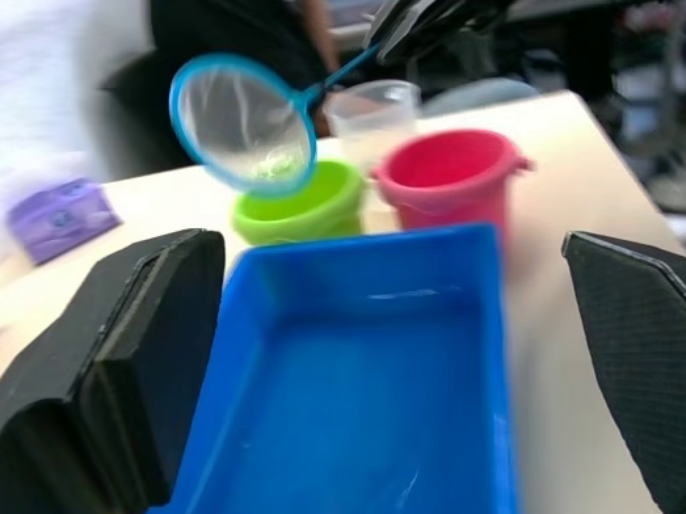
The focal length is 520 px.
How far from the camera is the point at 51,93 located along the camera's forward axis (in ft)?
2.83

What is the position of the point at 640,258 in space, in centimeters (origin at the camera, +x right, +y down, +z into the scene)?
(4.4, 0.0, 7.5)

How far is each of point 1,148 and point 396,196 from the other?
65.6 cm

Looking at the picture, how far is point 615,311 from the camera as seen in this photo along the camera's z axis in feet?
0.27

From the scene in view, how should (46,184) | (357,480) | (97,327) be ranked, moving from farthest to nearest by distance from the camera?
1. (46,184)
2. (357,480)
3. (97,327)

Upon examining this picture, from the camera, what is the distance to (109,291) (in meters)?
0.07

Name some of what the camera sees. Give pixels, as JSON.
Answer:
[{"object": "clear cup", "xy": [374, 104]}]

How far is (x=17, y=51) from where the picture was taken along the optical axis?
814 mm

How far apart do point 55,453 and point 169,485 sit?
0.02 meters

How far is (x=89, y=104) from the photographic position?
0.93m

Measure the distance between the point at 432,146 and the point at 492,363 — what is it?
10.18 inches

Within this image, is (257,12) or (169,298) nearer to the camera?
(169,298)

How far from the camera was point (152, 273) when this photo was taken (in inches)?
2.79

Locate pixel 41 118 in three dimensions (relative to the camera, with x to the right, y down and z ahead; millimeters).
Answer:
(-484, -222, 834)

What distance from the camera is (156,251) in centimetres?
7.6

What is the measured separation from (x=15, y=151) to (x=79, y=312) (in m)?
0.86

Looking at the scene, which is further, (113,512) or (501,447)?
(501,447)

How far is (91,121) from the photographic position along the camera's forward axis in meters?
0.93
